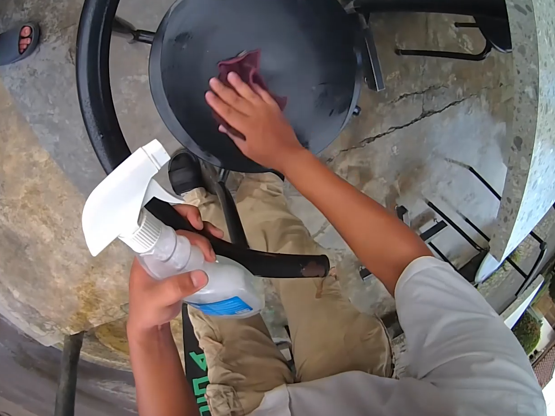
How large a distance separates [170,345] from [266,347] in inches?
12.42

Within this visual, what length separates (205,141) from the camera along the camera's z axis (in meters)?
0.62

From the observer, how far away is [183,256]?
225mm

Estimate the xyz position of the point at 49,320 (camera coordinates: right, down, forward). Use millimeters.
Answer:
(-1498, 747, 1258)

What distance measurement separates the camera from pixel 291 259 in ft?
1.16

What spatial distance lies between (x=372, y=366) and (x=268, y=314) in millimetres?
1084

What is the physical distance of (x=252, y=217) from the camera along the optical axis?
866mm

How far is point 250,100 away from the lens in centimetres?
41.4

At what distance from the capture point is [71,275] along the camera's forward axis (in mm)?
1161

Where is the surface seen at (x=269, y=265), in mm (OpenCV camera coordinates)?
(-10, 71, 337)

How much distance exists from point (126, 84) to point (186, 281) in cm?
75.6

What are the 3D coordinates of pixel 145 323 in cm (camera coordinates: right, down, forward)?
(-13.1, 11.7, 23.9)

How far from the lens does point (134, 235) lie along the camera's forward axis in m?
0.17

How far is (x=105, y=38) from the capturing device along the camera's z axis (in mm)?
165

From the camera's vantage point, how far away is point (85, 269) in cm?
117.7

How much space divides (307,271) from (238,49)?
0.51 metres

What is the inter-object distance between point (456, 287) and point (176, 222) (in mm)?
324
